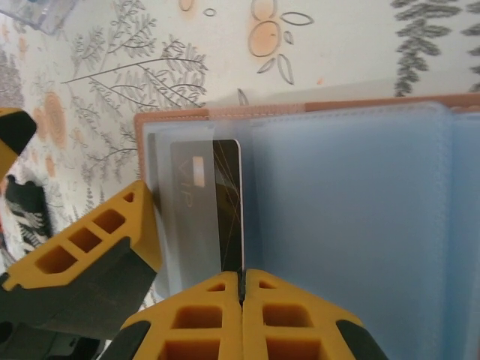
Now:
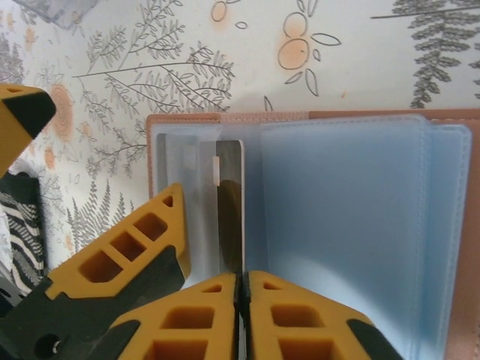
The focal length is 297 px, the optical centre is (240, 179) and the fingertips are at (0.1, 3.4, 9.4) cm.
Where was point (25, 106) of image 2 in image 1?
[7, 126]
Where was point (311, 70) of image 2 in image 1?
[284, 55]
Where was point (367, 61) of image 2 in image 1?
[343, 39]
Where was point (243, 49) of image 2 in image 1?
[213, 39]
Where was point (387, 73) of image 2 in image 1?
[366, 51]
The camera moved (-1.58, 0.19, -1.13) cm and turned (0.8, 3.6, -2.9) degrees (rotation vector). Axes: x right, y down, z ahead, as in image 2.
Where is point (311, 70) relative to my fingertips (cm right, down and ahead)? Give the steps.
Same point in image 1: (284, 55)
Lens distortion: small
Without the rotation = (284, 55) rotated by (-0.8, -3.6, 2.9) degrees = (271, 63)
Parallax in x = 271 − 311 = -40 px
Pixels from centre = 271 − 240 = 31 px
Depth = (focal length × move right − pixels from centre × move ahead) / parallax = (297 × (-1.58) − 31 × (-1.13)) / (-40) = (-469.26 − (-35.03)) / (-40) = -434.23 / (-40) = 10.9 cm
Right of the camera = (x − centre x) × depth / focal length = (311 − 240) × 10.9 / 297 = 2.6 cm
Down from the camera = (y − centre y) × depth / focal length = (70 − 179) × 10.9 / 297 = -4.0 cm
From the fingertips = (right, down, depth) − fingertips = (2.6, -4.0, 10.9) − (0.1, 3.4, 9.4) = (2.5, -7.4, 1.5) cm
Between the fingers? no
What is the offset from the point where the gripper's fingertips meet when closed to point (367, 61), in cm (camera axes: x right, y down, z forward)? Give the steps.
Same point in image 1: (343, 39)
Lens distortion: small
Without the rotation = (343, 39) rotated by (-0.8, -3.6, 2.9) degrees = (329, 52)
Parallax in x = 329 − 367 = -38 px
Pixels from centre = 329 − 240 = 89 px
Depth = (focal length × move right − pixels from centre × move ahead) / parallax = (297 × (-1.58) − 89 × (-1.13)) / (-38) = (-469.26 − (-100.57)) / (-38) = -368.69 / (-38) = 9.7 cm
Right of the camera = (x − centre x) × depth / focal length = (367 − 240) × 9.7 / 297 = 4.1 cm
Down from the camera = (y − centre y) × depth / focal length = (61 − 179) × 9.7 / 297 = -3.9 cm
From the fingertips = (right, down, depth) − fingertips = (4.1, -3.9, 9.7) − (0.1, 3.4, 9.4) = (4.0, -7.3, 0.3) cm
Between the fingers? no
